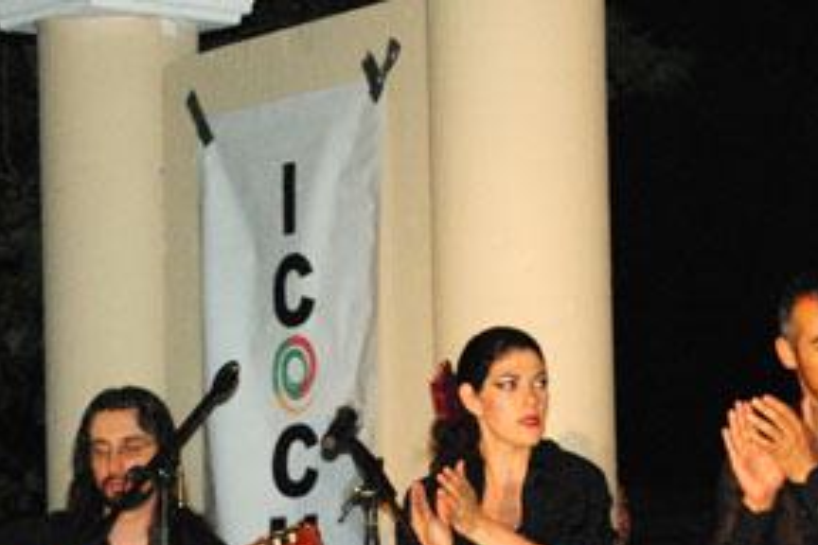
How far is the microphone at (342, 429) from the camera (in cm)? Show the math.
Edges: (354, 407), (326, 460)
True size across the view ≈ 14.7 cm
Size in pixels = √((354 − 326)² + (460 − 407)²) = 60 px
Focal length ≈ 2700 px
Distance from the camera = focal length × true size ÷ size in pixels = 2700 × 14.7 ÷ 60 = 661.5 cm
